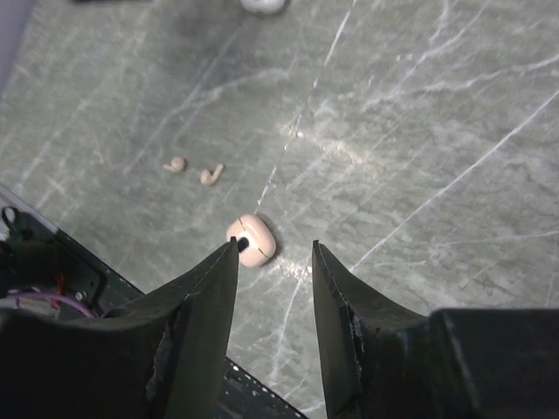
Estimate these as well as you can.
How far into the scene is pixel (72, 44), counting from the camera?
[a] 51 centimeters
[b] 26 centimeters
a
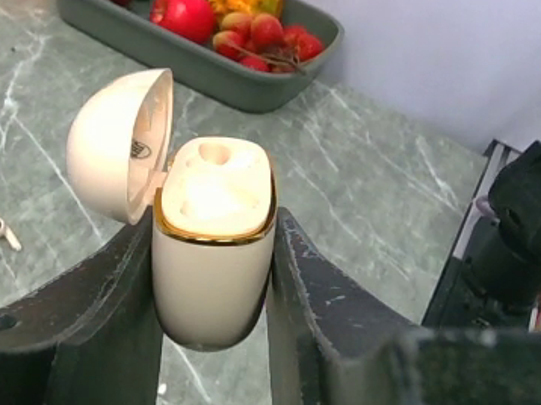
How far into the scene is pixel (534, 151), counting from the camera?
[a] 47 centimeters
[b] 77 centimeters
[c] 203 centimeters
[d] 125 centimeters
a
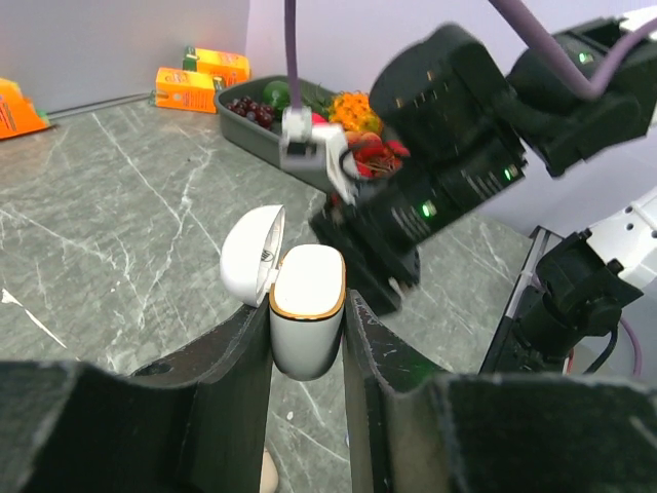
How far into the scene is pixel (126, 134), counting from the camera?
[a] 64 centimeters
[b] 138 centimeters
[c] 30 centimeters
[d] 297 centimeters
a
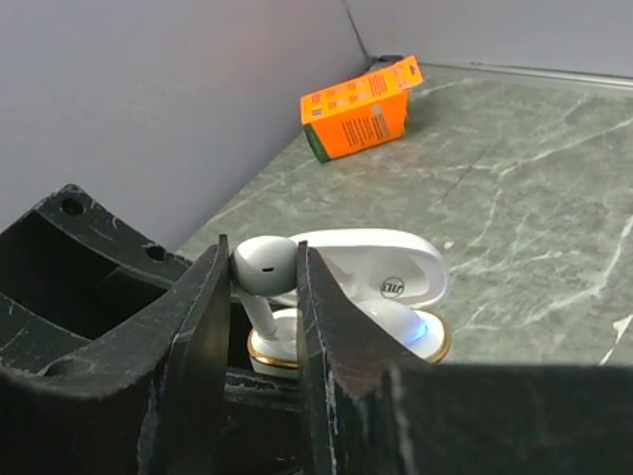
How far into the scene is pixel (427, 435), counting from the camera?
[a] 2 centimeters
[b] 4 centimeters
[c] 6 centimeters
b
